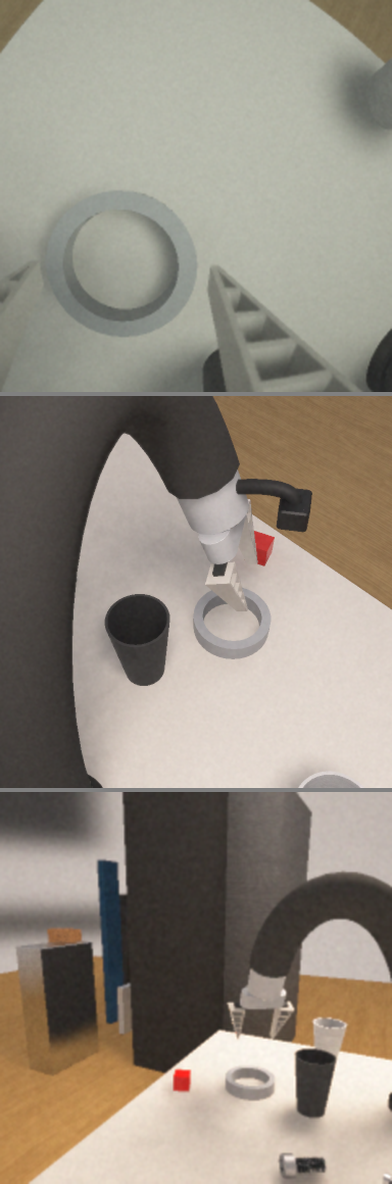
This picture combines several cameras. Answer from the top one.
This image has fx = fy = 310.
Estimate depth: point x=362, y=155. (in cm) 24 cm
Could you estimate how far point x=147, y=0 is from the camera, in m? 0.22 m
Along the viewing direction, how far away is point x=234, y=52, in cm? 23 cm
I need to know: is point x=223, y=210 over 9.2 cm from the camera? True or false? true
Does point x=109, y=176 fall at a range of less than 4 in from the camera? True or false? false
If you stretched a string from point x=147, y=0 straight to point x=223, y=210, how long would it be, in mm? 177 mm
